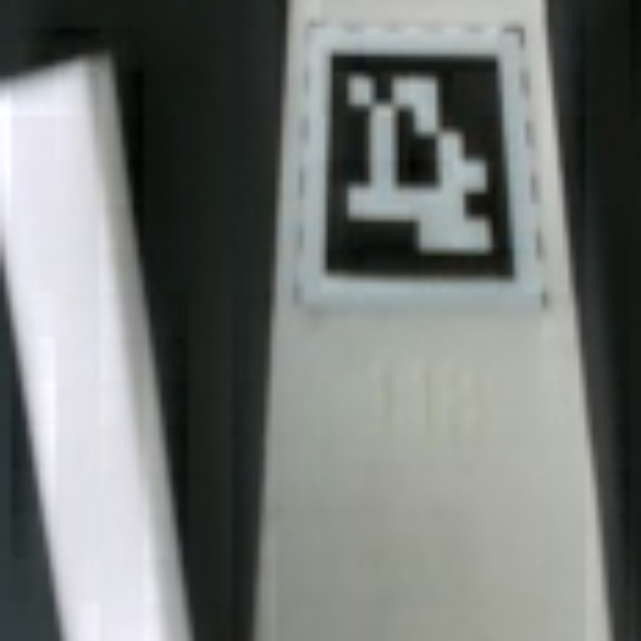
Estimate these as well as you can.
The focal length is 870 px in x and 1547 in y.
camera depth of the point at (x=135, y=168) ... 20.6 cm
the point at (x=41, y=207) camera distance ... 17.5 cm
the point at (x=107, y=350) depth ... 17.9 cm
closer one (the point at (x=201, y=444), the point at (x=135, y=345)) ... The point at (x=135, y=345)
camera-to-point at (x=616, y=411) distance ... 22.0 cm
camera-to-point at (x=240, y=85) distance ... 20.5 cm
